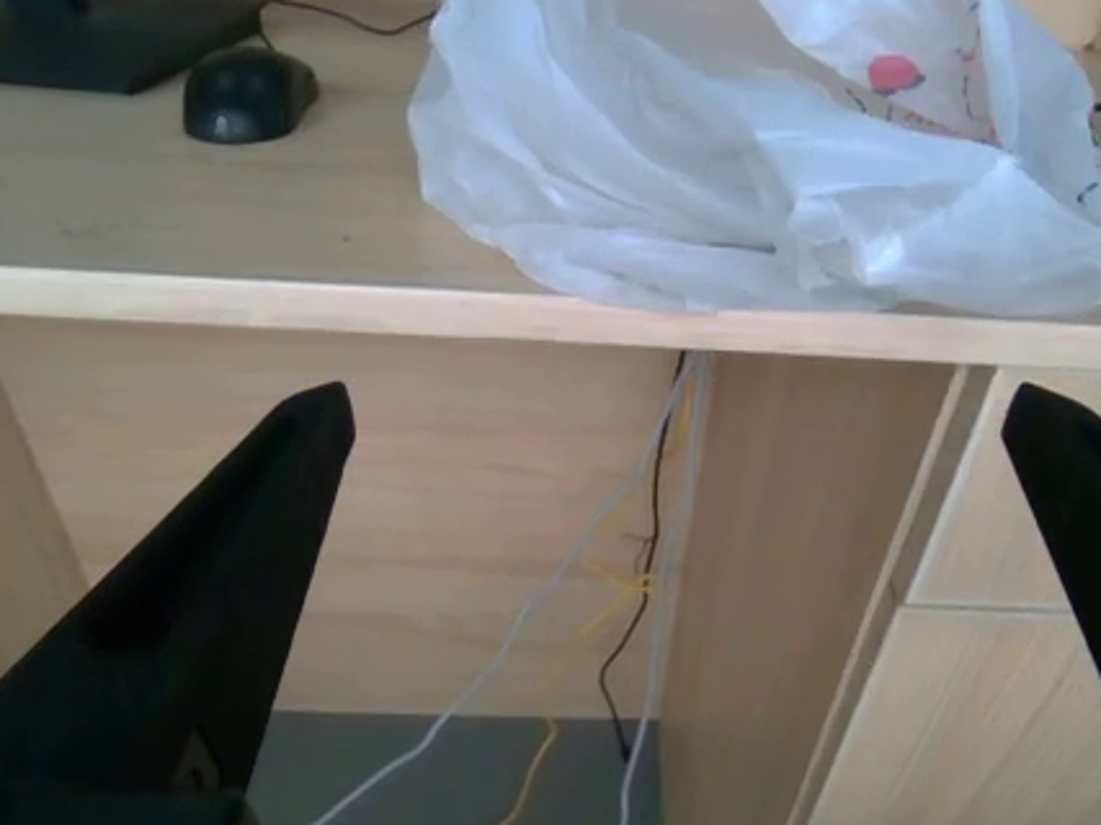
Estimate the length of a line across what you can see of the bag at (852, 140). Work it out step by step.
True size ≈ 27.9 cm
Opposite edges: (411, 140), (1094, 140)
Size in the image = 1094 - 411 = 683 px
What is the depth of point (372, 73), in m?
0.499
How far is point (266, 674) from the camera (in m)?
0.099
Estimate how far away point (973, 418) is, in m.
0.337
